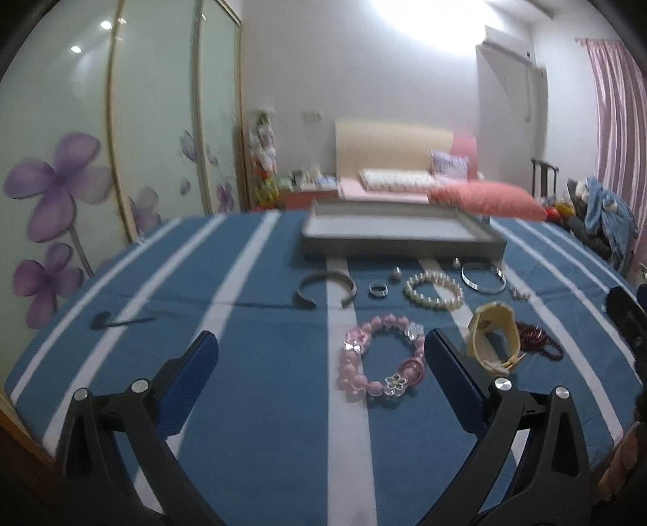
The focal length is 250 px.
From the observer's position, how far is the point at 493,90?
5.629 feet

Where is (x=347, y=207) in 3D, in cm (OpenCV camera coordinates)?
(5.2, -11.8, 51.1)

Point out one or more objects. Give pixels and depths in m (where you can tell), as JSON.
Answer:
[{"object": "pink bead bracelet", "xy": [382, 357]}, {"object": "striped cloth", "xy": [251, 424], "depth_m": 0.142}]

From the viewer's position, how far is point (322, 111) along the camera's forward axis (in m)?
1.976

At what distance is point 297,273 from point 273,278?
0.032 metres

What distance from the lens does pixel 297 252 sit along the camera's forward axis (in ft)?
1.209

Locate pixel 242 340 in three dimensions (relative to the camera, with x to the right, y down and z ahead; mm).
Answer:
(-75, 71, 215)

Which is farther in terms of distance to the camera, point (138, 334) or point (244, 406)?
point (138, 334)

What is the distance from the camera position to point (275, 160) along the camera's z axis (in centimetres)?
217.8

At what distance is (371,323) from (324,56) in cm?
246.2

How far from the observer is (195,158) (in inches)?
52.15

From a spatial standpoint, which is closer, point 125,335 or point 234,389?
point 234,389

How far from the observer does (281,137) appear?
208.5 centimetres

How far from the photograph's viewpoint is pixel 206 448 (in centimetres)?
11.9

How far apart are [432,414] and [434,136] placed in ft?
8.152

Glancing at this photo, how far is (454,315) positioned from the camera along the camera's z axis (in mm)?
235

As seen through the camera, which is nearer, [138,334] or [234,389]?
[234,389]

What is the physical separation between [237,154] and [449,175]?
6.470 feet
